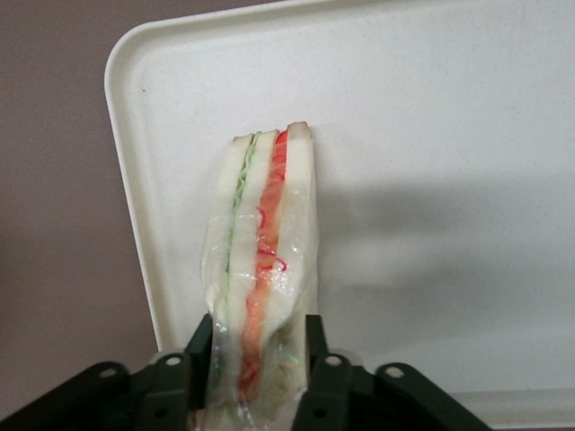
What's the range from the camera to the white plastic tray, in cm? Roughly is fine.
20 centimetres from the camera.

